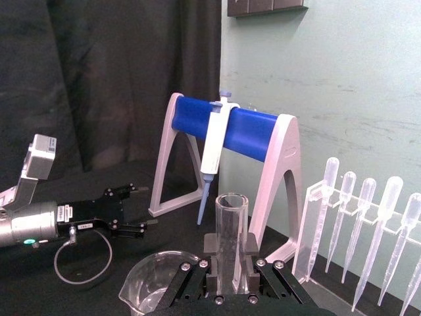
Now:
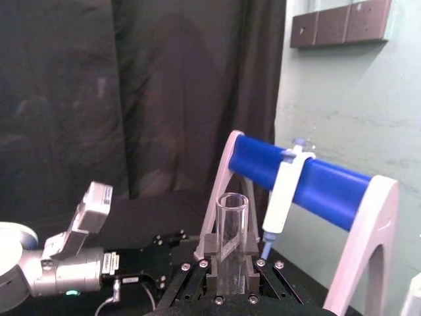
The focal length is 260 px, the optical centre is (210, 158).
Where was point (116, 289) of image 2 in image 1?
[72, 233]
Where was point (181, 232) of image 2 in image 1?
[131, 185]
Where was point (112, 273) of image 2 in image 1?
[66, 221]
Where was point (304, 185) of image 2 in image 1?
[232, 131]
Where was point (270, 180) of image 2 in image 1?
[205, 131]
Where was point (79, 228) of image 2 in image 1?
[28, 175]
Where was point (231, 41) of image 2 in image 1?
[171, 10]
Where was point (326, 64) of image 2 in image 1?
[260, 31]
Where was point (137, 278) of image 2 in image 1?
[91, 224]
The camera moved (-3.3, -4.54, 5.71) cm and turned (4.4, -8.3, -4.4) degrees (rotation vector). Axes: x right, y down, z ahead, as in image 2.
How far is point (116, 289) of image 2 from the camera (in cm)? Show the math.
In image 1: (72, 233)
Lens distortion: small
With the camera's turn undone = (72, 233) rotated by (-4.4, 8.3, 4.4) degrees = (109, 240)
Shift in y = 240 - 289 = -49 px
Pixels from centre = 240 - 158 = 82 px
Depth = (focal length * move down - pixels from centre * move ahead) / shift = (260 * (-4.54) - 82 * 5.71) / (-49) = (-1180.4 - 468.22) / (-49) = -1648.62 / (-49) = 33.6 cm
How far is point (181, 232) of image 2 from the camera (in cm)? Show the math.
In image 1: (131, 185)
Lens distortion: small
With the camera's turn undone = (131, 185) rotated by (-4.4, 8.3, 4.4) degrees = (168, 200)
Shift in y = 200 - 232 = -32 px
Pixels from centre = 200 - 158 = 42 px
Depth = (focal length * move down - pixels from centre * move ahead) / shift = (260 * (-4.54) - 42 * 5.71) / (-32) = (-1180.4 - 239.82) / (-32) = -1420.22 / (-32) = 44.4 cm
